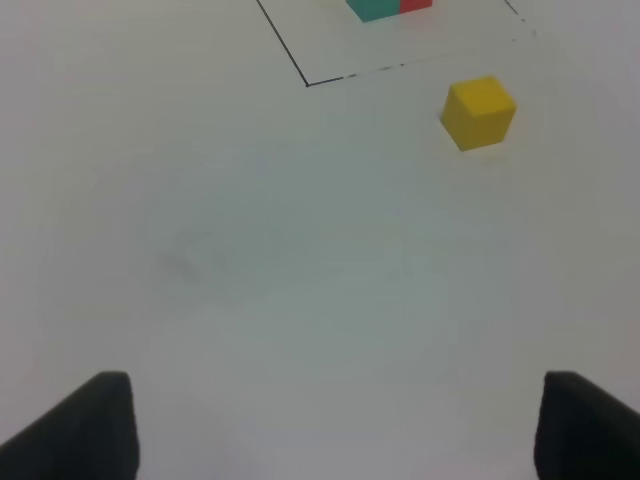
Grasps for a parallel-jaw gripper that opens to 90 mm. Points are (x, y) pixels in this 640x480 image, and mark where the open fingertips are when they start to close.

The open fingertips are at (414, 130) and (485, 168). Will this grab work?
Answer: No

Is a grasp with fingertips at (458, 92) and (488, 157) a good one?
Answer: Yes

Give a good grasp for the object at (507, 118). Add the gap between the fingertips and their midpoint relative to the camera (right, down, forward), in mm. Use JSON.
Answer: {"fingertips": [[441, 105], [509, 141]], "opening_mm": 66, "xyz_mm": [124, -101, 507]}

